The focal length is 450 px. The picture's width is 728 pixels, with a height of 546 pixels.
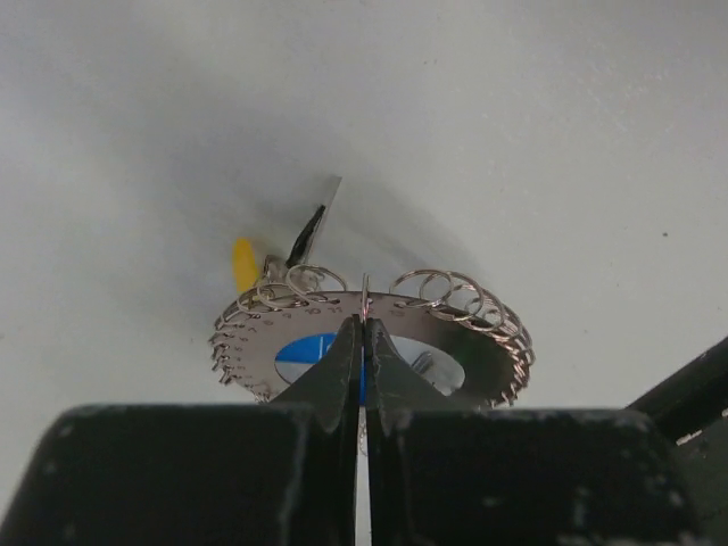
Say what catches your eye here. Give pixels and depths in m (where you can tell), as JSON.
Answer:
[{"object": "yellow-capped key", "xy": [245, 263], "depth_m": 0.222}, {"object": "keyring", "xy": [455, 331]}]

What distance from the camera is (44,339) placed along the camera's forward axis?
10.11 inches

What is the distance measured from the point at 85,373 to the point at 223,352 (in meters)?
0.125

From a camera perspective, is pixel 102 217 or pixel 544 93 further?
pixel 102 217

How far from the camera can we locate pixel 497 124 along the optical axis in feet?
0.650

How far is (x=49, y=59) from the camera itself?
0.198 meters

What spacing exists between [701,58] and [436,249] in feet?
0.447

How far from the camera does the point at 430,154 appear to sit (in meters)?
0.205

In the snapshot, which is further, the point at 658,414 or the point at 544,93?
the point at 658,414

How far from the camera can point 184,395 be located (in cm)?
26.7

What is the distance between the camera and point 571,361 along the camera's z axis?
0.799ft

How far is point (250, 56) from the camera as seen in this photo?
19.3 centimetres

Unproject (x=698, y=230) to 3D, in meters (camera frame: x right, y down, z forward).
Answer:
(0.159, -0.022, 0.212)

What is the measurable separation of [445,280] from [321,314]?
0.260 ft

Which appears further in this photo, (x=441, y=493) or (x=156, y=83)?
(x=156, y=83)

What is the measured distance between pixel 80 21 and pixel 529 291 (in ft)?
0.795

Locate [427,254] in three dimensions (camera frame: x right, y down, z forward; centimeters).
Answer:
(3.0, -1.1, 22.3)

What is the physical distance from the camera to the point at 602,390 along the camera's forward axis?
250mm
